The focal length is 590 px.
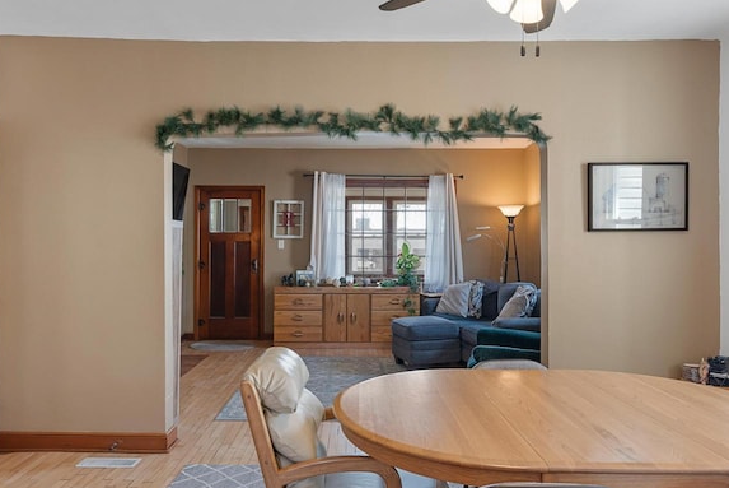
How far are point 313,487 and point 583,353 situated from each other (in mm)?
2230

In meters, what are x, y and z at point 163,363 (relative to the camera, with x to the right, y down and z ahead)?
(-1.18, 0.70, 3.45)

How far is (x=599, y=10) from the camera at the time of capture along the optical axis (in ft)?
9.97

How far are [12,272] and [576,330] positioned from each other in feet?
10.9

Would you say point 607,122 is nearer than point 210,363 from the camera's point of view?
Yes

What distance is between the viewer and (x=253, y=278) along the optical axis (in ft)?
24.4

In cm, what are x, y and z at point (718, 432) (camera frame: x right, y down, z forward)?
(94, 50, 159)

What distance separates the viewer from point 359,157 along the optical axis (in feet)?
24.2

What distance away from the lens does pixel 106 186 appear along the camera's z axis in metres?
3.46

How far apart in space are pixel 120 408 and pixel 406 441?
2.51 metres

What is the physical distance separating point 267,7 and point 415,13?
77cm

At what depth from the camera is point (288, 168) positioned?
7.38m

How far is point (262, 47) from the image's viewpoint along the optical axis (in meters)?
3.48

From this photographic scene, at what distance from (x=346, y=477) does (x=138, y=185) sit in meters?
2.27

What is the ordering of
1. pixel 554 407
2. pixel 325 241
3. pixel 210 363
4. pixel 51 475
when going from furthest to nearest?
pixel 325 241
pixel 210 363
pixel 51 475
pixel 554 407

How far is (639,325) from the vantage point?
3480 millimetres

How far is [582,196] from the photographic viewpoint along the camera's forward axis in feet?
11.4

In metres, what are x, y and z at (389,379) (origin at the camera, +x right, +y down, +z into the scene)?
(0.09, 0.50, 2.20)

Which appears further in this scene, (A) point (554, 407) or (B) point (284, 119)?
(B) point (284, 119)

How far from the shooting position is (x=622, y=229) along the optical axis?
3.47 meters

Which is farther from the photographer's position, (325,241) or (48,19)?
(325,241)

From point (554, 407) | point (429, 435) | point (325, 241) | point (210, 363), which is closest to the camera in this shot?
point (429, 435)

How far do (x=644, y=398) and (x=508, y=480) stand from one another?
84cm
